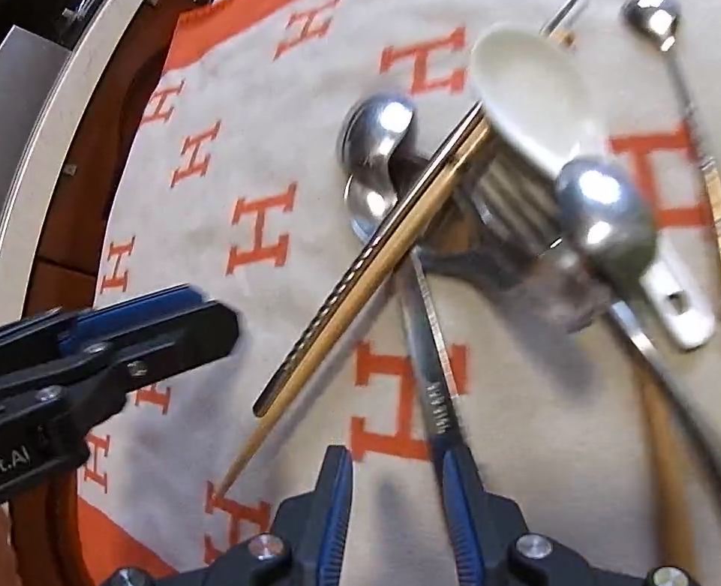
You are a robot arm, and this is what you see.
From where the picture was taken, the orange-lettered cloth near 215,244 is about twenty-four centimetres away.
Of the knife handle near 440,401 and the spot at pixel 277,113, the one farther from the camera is the spot at pixel 277,113.
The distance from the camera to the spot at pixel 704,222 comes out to eleven centimetres.
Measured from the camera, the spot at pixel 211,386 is twenty-one centimetres away.
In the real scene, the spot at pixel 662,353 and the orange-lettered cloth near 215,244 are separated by twenty-two centimetres, point to point.
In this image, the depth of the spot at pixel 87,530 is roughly twenty-eight centimetres.
